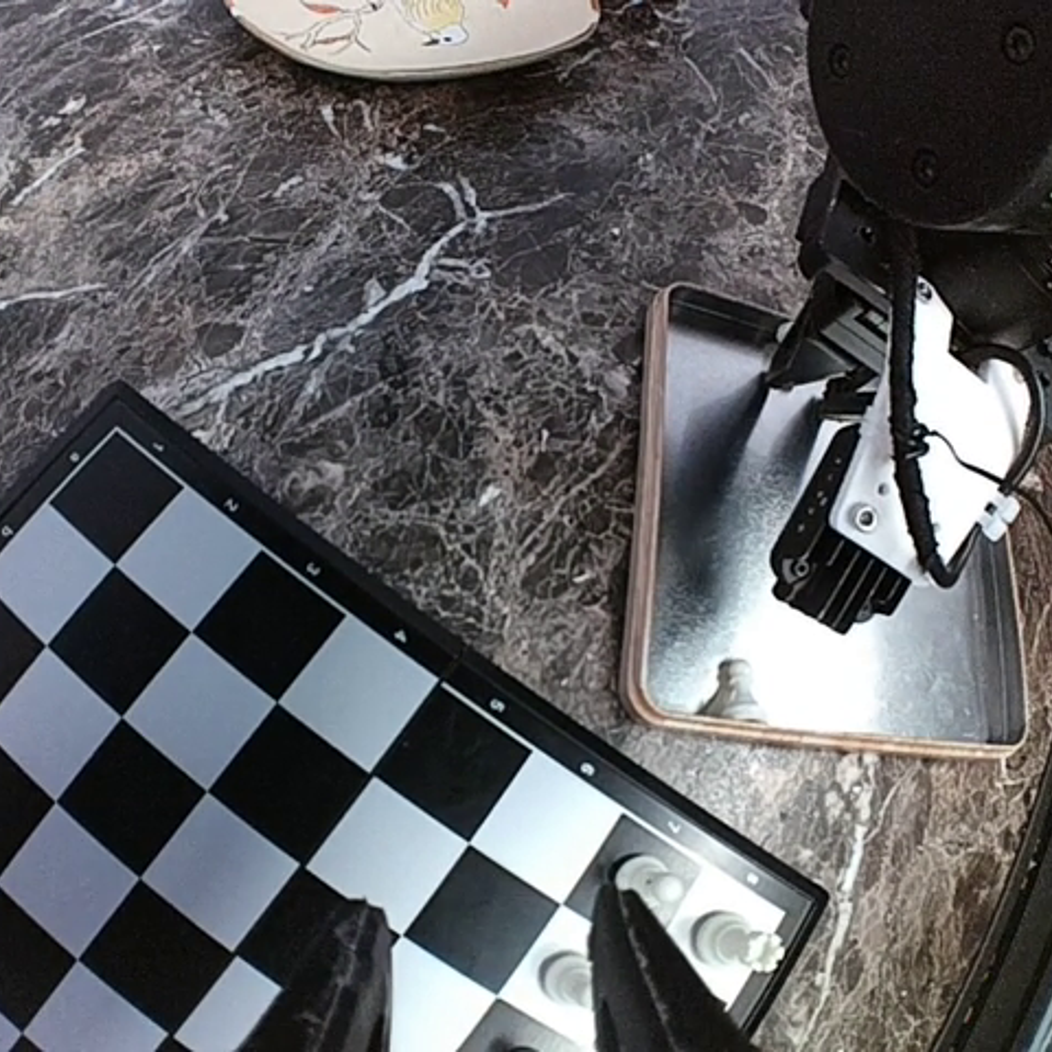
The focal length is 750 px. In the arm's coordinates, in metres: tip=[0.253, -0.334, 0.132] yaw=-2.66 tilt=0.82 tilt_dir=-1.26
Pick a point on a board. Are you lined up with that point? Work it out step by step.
Board: pixel (123, 700)
Going straight down, the gripper lands at: (419, 876)
Offset right in the picture ≈ -0.084 m
Offset up in the picture ≈ 0.044 m
Picture right, in the arm's axes = (cos(yaw), sin(yaw)) = (cos(-2.66), sin(-2.66)) = (-0.886, -0.463)
Picture up, in the arm's axes = (-sin(yaw), cos(yaw)) = (0.463, -0.886)
Move = offset right × picture right + offset up × picture up = -0.084 × (-0.886, -0.463) + 0.044 × (0.463, -0.886) = (0.095, 0.000) m
Target = tip + move = (0.253, -0.334) + (0.095, 0.000) = (0.348, -0.334) m
Distance to move = √(0.095² + 0.000²) = 0.095 m
Lined up (within 0.02 m)? 0.095 ≥ 0.02, so no
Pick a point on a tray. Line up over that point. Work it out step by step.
Tray: pixel (822, 700)
Going straight down, the gripper lands at: (419, 876)
Offset right in the picture ≈ 0.139 m
Offset up in the picture ≈ 0.049 m
Picture right, in the arm's axes = (cos(yaw), sin(yaw)) = (cos(-2.66), sin(-2.66)) = (-0.886, -0.463)
Picture up, in the arm's axes = (-sin(yaw), cos(yaw)) = (0.463, -0.886)
Move = offset right × picture right + offset up × picture up = 0.139 × (-0.886, -0.463) + 0.049 × (0.463, -0.886) = (-0.100, -0.108) m
Target = tip + move = (0.253, -0.334) + (-0.100, -0.108) = (0.153, -0.442) m
Distance to move = √((-0.100)² + (-0.108)²) = 0.147 m
Lined up already (within 0.02 m)? 0.147 ≥ 0.02, so no
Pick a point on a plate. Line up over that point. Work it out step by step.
Plate: pixel (406, 29)
Going straight down, the gripper lands at: (419, 876)
Offset right in the picture ≈ -0.018 m
Offset up in the picture ≈ 0.368 m
Picture right, in the arm's axes = (cos(yaw), sin(yaw)) = (cos(-2.66), sin(-2.66)) = (-0.886, -0.463)
Picture up, in the arm's axes = (-sin(yaw), cos(yaw)) = (0.463, -0.886)
Move = offset right × picture right + offset up × picture up = -0.018 × (-0.886, -0.463) + 0.368 × (0.463, -0.886) = (0.186, -0.318) m
Target = tip + move = (0.253, -0.334) + (0.186, -0.318) = (0.439, -0.652) m
Distance to move = √(0.186² + (-0.318)²) = 0.368 m
Lined up already (within 0.02 m)? 0.368 ≥ 0.02, so no
